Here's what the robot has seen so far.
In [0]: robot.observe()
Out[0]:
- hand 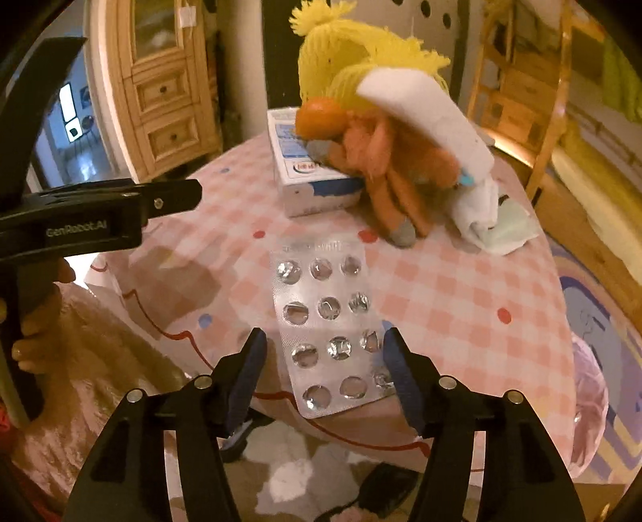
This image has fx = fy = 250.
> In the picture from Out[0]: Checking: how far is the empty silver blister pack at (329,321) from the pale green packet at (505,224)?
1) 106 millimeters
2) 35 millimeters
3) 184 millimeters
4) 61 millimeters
3
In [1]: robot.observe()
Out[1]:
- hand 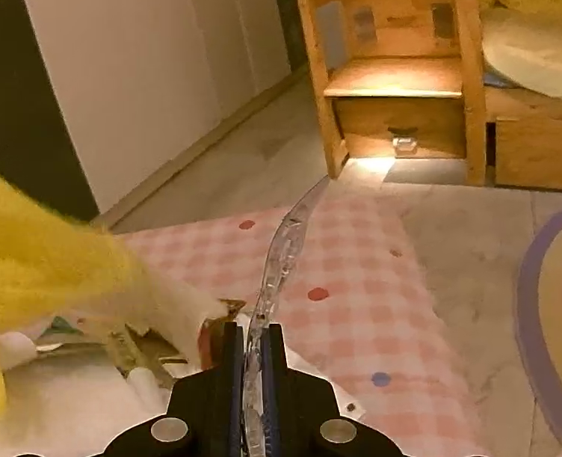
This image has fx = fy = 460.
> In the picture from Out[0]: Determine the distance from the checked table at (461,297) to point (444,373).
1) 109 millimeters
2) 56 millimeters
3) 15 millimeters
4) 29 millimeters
2
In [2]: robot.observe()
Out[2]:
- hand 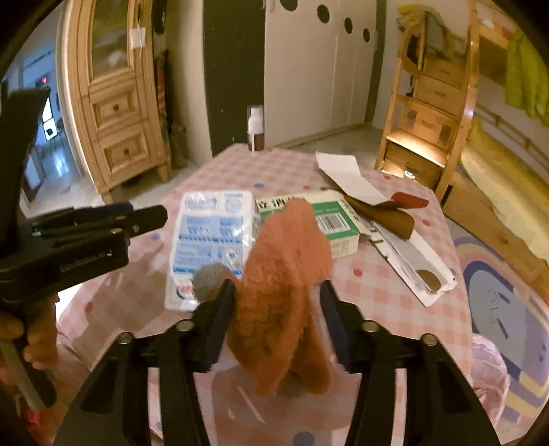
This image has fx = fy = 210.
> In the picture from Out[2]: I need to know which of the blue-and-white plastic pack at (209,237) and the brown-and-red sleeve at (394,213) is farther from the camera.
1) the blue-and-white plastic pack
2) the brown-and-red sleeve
2
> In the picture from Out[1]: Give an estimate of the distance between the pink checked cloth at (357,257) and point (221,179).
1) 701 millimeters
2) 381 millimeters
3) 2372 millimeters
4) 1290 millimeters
4
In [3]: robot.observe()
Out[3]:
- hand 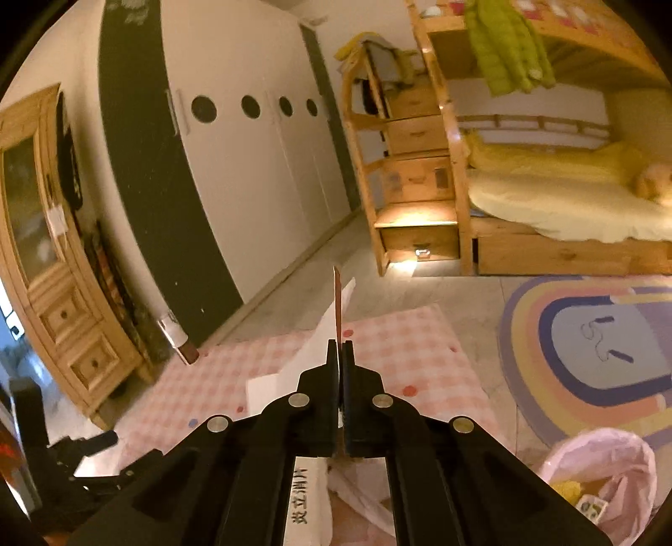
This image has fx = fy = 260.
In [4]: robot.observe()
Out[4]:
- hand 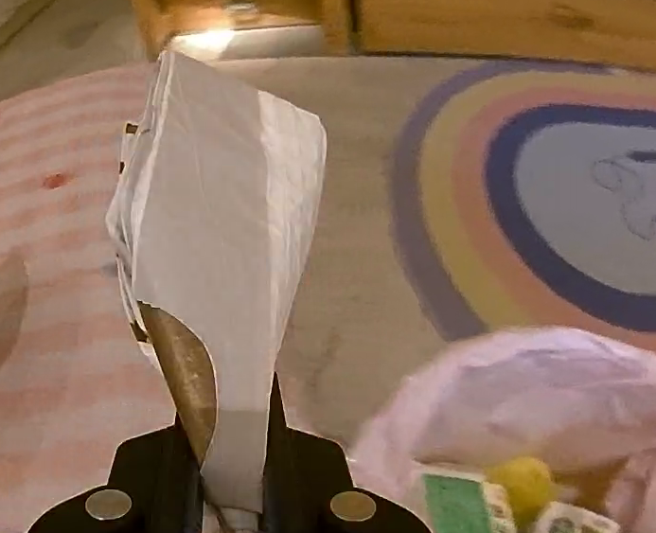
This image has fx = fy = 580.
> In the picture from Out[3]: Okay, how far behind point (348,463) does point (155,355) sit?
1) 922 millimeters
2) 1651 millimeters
1
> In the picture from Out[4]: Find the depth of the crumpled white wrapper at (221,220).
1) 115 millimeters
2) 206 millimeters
1
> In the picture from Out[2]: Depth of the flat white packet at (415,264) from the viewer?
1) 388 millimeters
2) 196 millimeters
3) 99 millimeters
2
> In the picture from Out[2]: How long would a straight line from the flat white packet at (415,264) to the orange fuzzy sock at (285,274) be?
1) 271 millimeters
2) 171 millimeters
2
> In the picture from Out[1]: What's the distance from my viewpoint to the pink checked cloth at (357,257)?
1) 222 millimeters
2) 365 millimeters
2
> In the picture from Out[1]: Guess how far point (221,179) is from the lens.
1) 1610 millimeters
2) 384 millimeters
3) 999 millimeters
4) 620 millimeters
1
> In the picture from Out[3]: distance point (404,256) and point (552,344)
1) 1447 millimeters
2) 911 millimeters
2
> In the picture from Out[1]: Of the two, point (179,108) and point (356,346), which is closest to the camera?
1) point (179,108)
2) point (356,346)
2
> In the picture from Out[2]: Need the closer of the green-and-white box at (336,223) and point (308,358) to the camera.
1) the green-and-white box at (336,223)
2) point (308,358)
2
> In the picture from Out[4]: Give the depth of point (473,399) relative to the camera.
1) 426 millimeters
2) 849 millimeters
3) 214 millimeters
1
